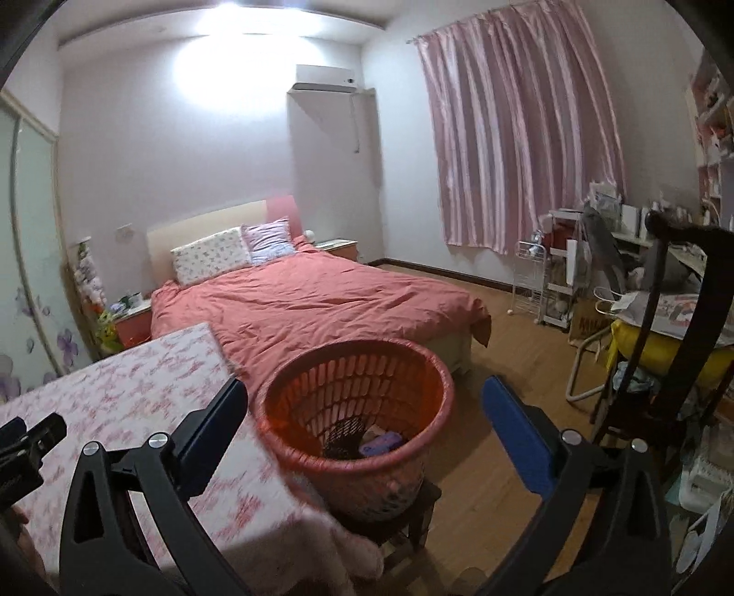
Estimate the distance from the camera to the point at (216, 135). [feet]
6.4 ft
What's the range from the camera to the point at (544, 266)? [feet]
5.3 ft
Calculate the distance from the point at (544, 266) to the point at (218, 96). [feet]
10.0 ft
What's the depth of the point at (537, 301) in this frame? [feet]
6.4 ft
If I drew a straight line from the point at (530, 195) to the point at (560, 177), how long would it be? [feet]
1.0 ft
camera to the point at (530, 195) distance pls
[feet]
5.8 ft
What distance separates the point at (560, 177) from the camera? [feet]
5.2 ft
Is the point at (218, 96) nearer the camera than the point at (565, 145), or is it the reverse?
The point at (565, 145)
